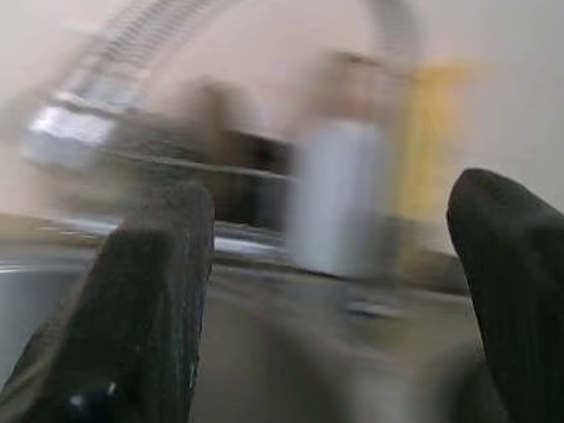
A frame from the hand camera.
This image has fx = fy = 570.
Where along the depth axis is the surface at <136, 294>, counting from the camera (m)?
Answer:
Estimated at 0.063 meters.
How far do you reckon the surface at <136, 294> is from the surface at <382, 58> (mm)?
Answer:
The distance is about 466 millimeters.
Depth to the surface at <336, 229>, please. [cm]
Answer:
47.1 centimeters, roughly.
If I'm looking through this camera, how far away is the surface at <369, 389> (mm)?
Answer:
Somewhere near 332 millimeters.
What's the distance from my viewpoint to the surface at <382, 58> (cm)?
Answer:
The surface at <382, 58> sits about 49.3 centimeters away.
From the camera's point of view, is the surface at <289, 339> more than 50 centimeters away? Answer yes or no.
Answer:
No
